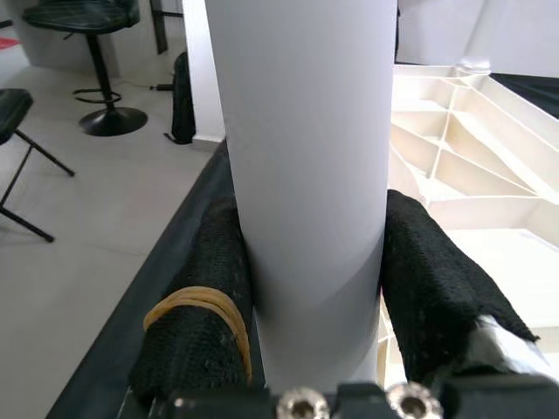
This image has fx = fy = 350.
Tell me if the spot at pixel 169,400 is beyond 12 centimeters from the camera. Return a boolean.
False

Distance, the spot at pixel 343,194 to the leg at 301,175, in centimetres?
Approximately 0.9 centimeters.

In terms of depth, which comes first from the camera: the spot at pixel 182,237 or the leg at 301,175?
The leg at 301,175.

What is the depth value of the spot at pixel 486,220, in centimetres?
Approximately 27.0 centimeters.

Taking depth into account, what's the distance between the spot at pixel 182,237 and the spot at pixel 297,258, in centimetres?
Approximately 22.6 centimeters.

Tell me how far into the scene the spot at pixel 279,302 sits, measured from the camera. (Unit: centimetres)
Approximately 8.1 centimeters.

